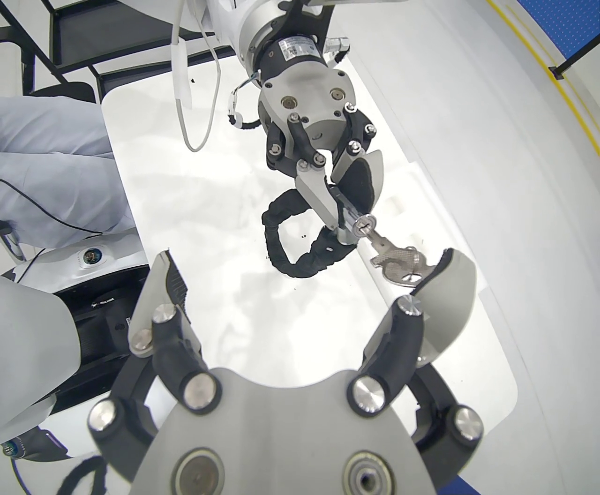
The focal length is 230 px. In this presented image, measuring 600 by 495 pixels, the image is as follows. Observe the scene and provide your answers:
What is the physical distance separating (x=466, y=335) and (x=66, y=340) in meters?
0.77

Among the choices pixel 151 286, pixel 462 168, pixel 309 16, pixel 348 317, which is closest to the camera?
pixel 151 286

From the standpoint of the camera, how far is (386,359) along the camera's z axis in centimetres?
6.8

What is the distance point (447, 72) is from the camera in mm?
1384

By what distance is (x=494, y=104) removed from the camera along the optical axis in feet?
4.59

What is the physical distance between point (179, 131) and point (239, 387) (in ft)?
1.74

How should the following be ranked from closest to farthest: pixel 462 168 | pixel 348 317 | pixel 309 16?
pixel 309 16, pixel 348 317, pixel 462 168

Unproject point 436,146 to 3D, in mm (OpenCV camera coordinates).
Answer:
(832, -532, 1258)

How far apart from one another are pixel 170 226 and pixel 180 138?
7.52 inches

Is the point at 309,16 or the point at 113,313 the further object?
the point at 113,313

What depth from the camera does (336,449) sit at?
0.163 ft

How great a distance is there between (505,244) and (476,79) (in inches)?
45.34

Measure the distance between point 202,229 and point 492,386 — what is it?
0.70m

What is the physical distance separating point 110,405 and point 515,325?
1.71 m

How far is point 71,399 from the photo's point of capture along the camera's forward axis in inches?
21.81

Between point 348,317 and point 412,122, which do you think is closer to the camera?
point 348,317

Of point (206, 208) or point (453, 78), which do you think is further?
point (453, 78)

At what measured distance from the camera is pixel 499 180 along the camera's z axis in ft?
4.23

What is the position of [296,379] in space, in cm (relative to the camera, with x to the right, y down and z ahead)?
(0.5, 25.9, 40.0)

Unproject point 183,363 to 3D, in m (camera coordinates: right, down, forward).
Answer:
(-0.034, 0.039, 0.067)

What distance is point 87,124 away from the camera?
1.675 feet

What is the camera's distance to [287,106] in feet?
0.55

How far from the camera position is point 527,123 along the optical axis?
1.42m
